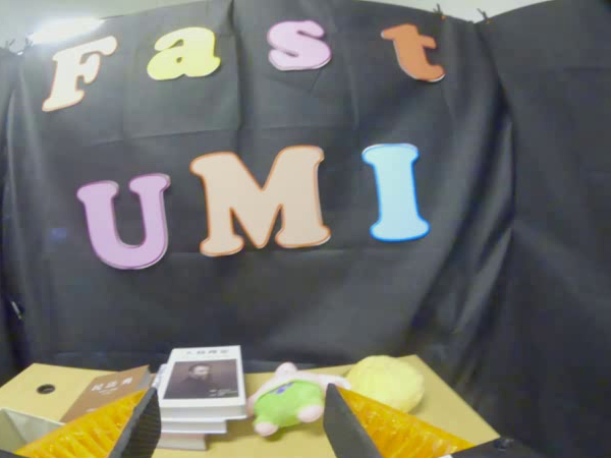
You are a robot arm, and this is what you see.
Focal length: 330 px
> What distance separates point (211, 242) from the camera? (in cm) Leave out the unit.
87.5
> depth of the yellow plush located at (387, 381)
(in cm) Leave out the unit.
57.3
> What's the distance to point (179, 327) from the camera position? (in cm) Leave out the unit.
88.1
> Would you say the green plush toy located at (287, 401) or point (262, 66) is farther from the camera?
point (262, 66)
> How far does point (365, 265) lie from the point of view of this shot? (in cm) Leave out the unit.
90.9
> What's the 3D distance the yellow plush located at (387, 381) to the green plush toy located at (287, 401)? (in cm) Leave out the unit.
20.2
> depth from camera for point (417, 80)
(in cm) Leave out the unit.
89.7
> In this picture, how far from the camera is point (342, 230)? (in cm) Leave out the unit.
90.4
